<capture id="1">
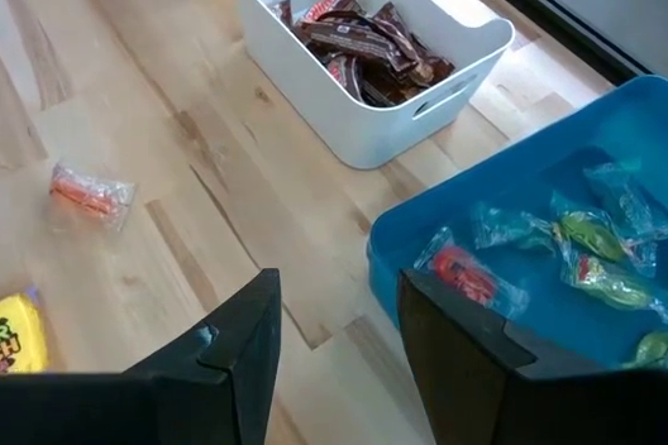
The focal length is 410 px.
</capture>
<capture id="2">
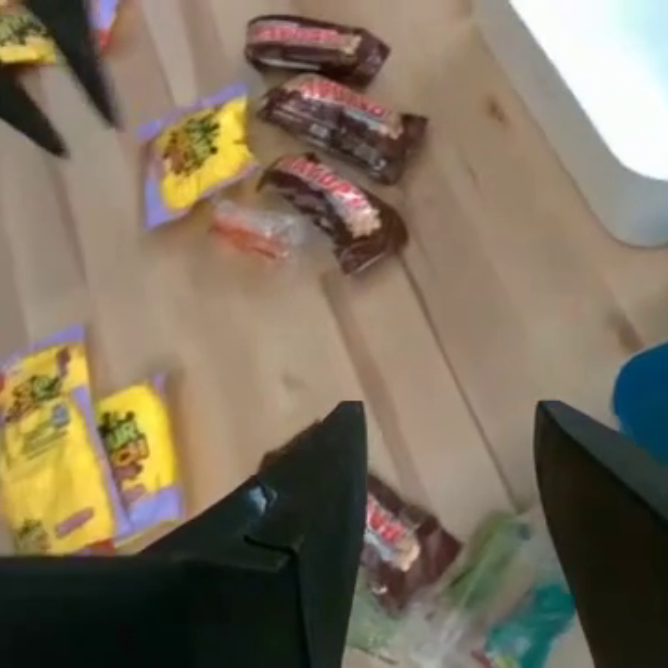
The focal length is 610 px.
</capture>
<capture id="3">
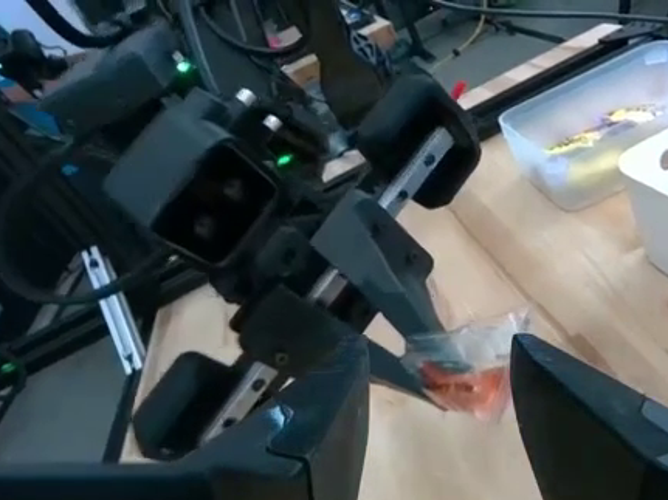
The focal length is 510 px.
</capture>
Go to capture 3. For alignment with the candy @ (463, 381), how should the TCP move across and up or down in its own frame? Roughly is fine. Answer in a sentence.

Shift 1 centimeter right and 2 centimeters down.

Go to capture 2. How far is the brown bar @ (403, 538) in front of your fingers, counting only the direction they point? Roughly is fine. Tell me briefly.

12 centimeters or so.

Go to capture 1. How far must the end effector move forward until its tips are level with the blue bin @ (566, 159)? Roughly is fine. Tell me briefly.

Approx. 23 centimeters.

